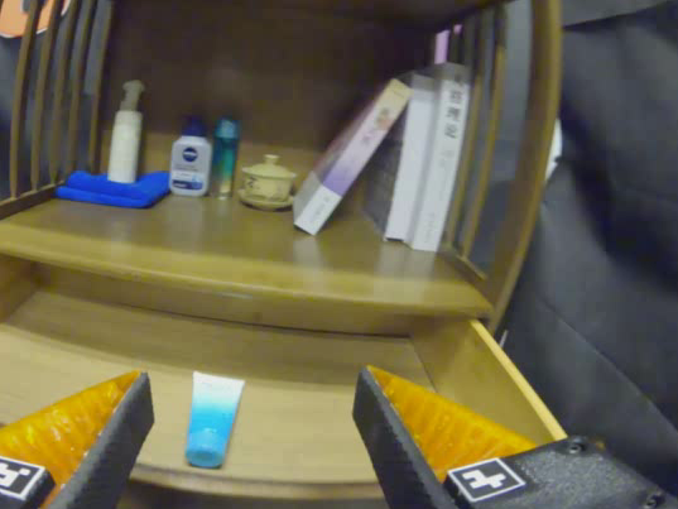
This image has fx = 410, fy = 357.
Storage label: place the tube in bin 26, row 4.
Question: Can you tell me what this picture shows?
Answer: A robot gripper with orange-lined fingers faces a wooden shelf holding bottles, a blue cloth, a lidded cup and books, with a blue and white tube lying in the open drawer-like space below.

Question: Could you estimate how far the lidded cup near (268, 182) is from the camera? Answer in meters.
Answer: 0.573

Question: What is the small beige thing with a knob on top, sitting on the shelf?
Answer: A lidded cup

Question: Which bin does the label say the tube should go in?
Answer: The label says it should go in bin 26.

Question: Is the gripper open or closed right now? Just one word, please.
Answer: Open

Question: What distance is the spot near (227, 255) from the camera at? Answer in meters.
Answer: 0.396

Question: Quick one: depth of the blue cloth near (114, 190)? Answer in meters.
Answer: 0.484

